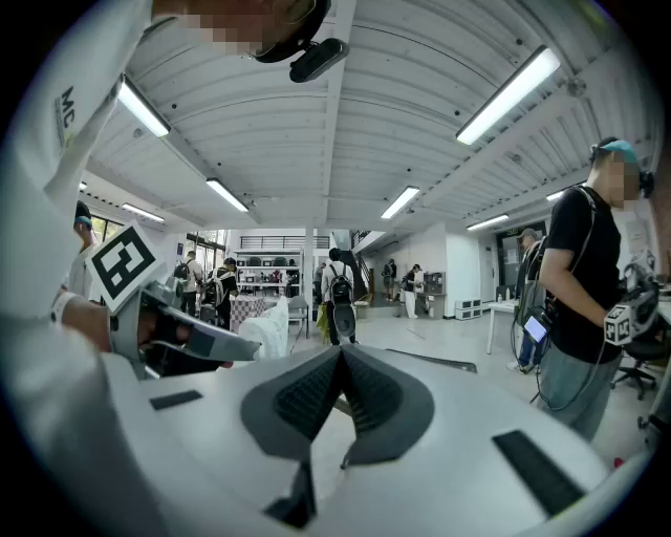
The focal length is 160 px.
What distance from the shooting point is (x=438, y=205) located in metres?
3.33

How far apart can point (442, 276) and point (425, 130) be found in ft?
12.12

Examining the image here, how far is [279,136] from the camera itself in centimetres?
160.1

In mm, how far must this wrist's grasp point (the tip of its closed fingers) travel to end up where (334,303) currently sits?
2191

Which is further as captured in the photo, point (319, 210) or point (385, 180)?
point (319, 210)

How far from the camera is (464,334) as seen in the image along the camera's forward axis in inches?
103.42

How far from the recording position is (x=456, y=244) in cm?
399.2

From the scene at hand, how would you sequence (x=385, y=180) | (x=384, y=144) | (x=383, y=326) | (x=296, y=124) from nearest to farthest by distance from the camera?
1. (x=296, y=124)
2. (x=384, y=144)
3. (x=385, y=180)
4. (x=383, y=326)

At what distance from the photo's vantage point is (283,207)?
11.798ft

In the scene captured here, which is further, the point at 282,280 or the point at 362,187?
the point at 282,280

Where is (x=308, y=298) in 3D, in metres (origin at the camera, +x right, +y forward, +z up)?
(-0.825, 4.107, -0.827)

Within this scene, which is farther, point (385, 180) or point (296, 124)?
point (385, 180)

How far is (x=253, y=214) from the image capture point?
12.206ft

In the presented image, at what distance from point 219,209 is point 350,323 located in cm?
408.0

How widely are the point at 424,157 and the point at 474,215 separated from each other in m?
3.09

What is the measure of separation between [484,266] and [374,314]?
156.58 inches

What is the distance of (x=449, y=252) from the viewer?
3932 millimetres

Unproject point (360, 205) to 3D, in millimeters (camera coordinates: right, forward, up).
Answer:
(483, 3634, 1488)

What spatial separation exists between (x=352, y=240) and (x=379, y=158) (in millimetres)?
4233

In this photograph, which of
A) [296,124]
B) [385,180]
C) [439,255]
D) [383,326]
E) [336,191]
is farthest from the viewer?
[439,255]

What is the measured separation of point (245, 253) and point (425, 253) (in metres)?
5.45

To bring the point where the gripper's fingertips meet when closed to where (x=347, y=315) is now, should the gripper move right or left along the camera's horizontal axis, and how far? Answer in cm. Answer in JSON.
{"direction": "right", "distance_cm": 11.9}

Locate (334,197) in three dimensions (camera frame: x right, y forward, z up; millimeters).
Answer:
(-96, 2902, 1336)

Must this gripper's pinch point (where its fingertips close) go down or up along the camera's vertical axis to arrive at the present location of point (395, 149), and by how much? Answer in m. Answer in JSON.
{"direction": "up", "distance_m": 1.687}

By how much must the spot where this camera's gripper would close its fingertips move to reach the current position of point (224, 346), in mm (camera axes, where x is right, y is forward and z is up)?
(-96, 9, -18)

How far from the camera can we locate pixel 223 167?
195.3 centimetres

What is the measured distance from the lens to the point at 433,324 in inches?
136.94
